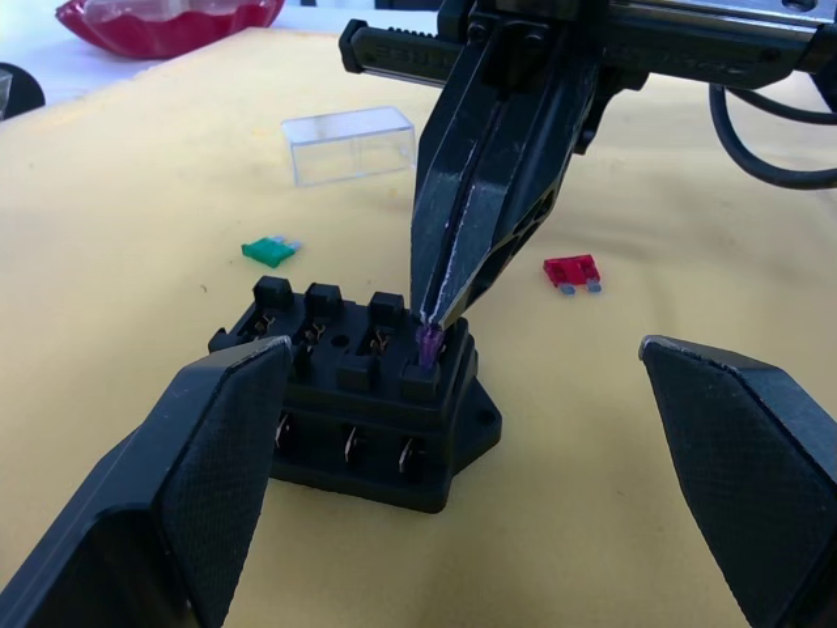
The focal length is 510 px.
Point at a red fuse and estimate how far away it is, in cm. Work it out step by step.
Position in the image: (568, 274)
Edge pixels: (550, 278), (598, 272)
Span in pixels = √((598 − 550)² + (278 − 272)²) = 48 px
True span ≈ 2.0 cm
Depth = focal length × true span / span in pixels = 510 × 2.0 / 48 = 21.2 cm
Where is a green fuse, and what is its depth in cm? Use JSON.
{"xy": [271, 251], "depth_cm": 22.4}
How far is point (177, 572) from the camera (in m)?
0.06
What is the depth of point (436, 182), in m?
0.11
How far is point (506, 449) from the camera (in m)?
0.14
